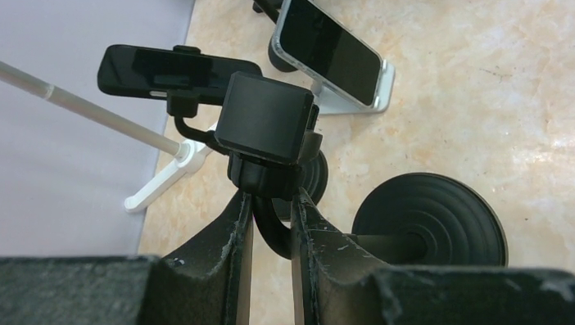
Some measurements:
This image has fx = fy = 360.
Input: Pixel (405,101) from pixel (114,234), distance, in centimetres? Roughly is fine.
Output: Roughly 57 centimetres
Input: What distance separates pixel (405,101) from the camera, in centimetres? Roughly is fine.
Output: Roughly 42 centimetres
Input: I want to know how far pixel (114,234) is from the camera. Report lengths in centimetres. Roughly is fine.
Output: Roughly 67 centimetres
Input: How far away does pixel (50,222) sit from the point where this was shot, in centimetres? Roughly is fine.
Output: Roughly 58 centimetres
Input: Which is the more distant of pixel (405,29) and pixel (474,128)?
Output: Pixel (405,29)
